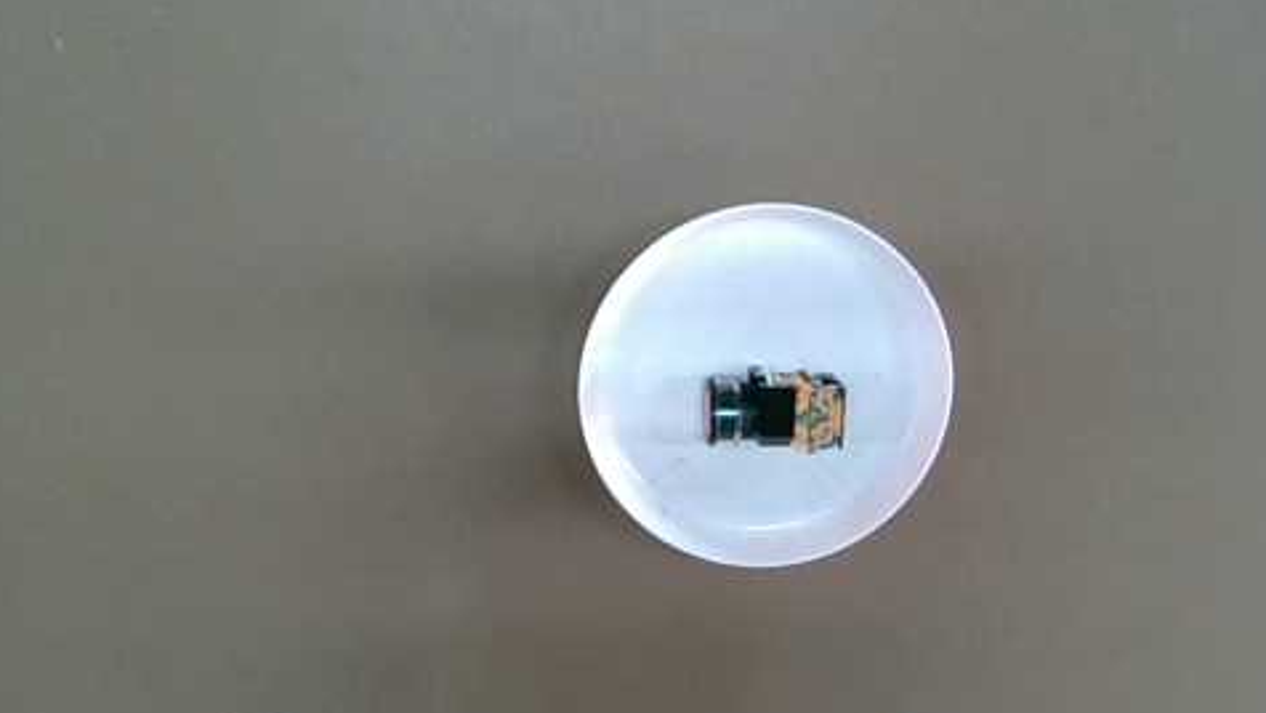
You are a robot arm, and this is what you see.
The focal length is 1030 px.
> Would you mind estimating how wide the white plate is? Give it in cm.
18.4
> In this picture, how far from the camera is the white plate? Give it in cm.
50.9
